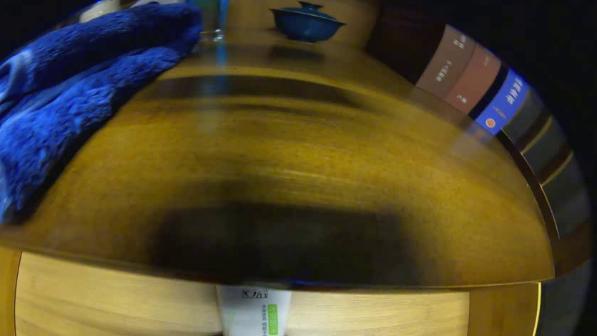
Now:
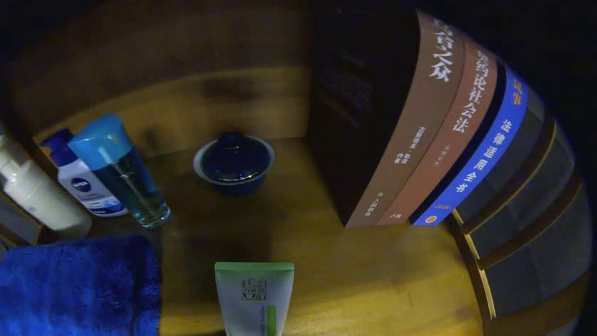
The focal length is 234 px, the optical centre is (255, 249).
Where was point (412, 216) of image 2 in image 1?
[473, 111]
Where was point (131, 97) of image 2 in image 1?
out of view
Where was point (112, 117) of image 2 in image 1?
out of view
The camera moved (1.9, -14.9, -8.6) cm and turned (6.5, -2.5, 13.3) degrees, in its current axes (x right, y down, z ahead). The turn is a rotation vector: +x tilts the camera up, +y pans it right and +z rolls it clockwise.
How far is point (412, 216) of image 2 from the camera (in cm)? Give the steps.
In image 1: (473, 111)
Lens distortion: too large to triangulate
Depth ≈ 20.1 cm
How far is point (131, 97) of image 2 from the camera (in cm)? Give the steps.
In image 1: out of view, so can't triangulate
Depth ≈ 17.6 cm
